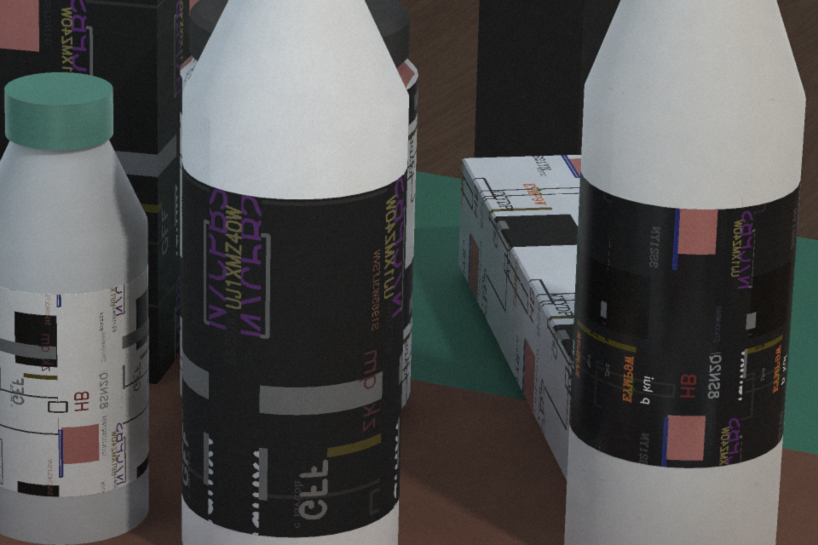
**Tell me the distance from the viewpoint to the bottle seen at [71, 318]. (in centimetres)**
94.7 centimeters

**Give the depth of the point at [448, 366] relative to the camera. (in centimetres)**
110.9 centimeters

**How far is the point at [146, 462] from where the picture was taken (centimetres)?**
98.5 centimeters

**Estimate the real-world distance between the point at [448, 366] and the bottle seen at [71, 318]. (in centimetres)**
19.5 centimeters

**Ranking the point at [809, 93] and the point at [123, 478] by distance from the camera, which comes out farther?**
the point at [809, 93]

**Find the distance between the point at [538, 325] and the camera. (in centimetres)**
105.3 centimeters

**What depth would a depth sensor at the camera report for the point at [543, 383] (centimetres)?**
104.9 centimeters

